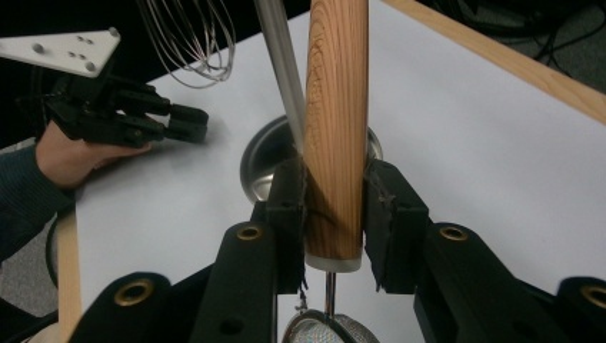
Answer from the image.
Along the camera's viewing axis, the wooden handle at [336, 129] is 9 centimeters out.
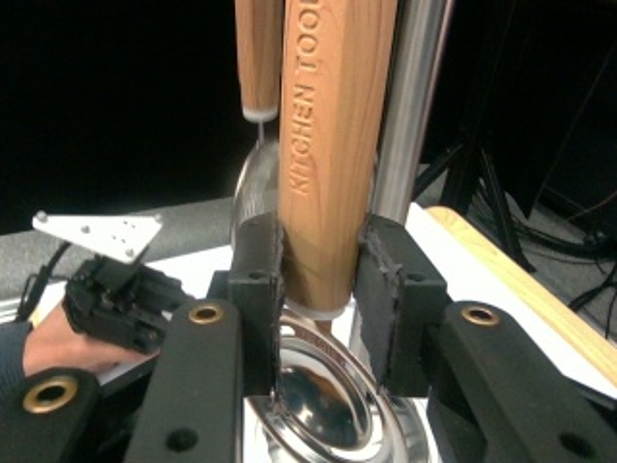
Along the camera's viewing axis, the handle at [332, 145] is 9 centimeters out.
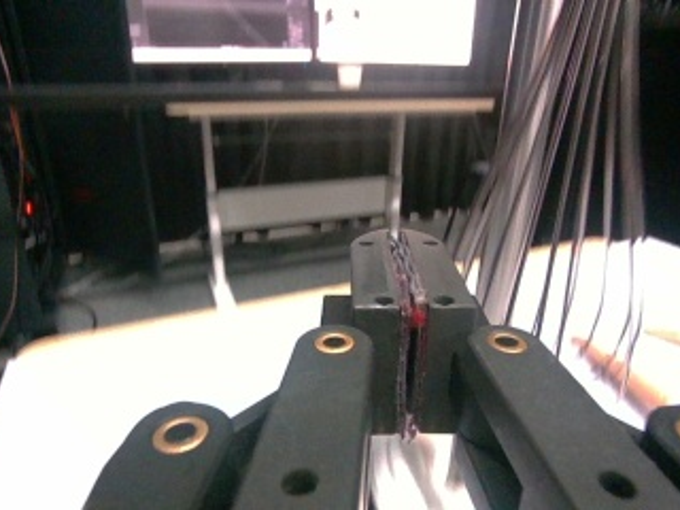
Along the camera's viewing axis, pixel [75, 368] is 37 centimeters out.
